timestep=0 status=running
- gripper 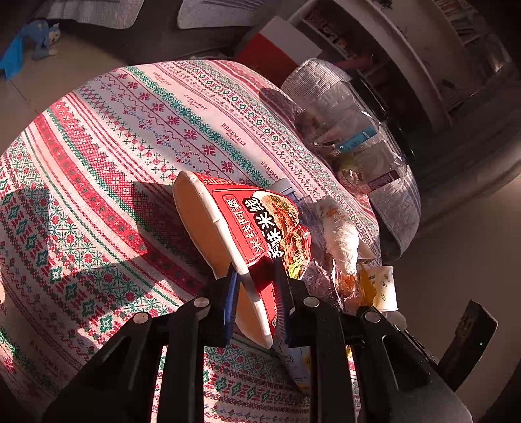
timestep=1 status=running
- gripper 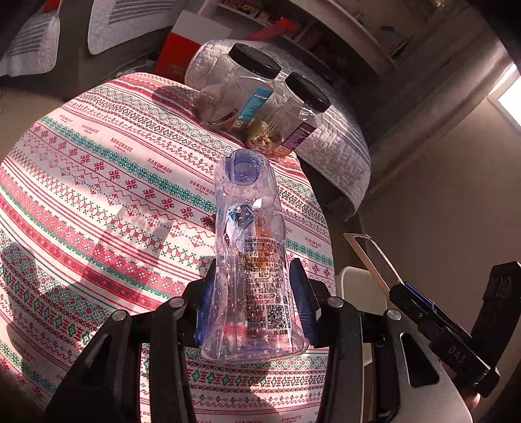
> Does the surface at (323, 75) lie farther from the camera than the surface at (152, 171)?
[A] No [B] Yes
B
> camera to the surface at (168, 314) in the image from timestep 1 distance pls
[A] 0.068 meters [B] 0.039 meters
A
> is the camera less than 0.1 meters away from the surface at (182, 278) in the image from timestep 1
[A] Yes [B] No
B
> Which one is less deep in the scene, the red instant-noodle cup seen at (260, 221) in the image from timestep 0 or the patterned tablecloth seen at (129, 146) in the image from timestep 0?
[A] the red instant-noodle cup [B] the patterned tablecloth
A
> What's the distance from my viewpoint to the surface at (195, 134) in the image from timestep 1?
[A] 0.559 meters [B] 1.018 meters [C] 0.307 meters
C
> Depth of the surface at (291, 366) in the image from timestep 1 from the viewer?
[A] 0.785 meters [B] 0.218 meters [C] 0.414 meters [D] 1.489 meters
B
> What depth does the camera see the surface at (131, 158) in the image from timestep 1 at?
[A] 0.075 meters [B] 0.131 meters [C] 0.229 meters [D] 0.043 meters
C
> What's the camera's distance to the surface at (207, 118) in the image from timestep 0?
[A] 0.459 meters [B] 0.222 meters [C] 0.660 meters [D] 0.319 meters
B
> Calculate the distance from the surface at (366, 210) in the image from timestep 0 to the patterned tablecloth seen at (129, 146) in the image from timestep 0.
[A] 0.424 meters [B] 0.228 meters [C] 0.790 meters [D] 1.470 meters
A
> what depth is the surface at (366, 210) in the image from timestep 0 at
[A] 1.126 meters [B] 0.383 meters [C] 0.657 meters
B
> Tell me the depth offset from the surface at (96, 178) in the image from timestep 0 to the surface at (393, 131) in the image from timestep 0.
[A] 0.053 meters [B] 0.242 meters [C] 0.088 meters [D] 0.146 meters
D
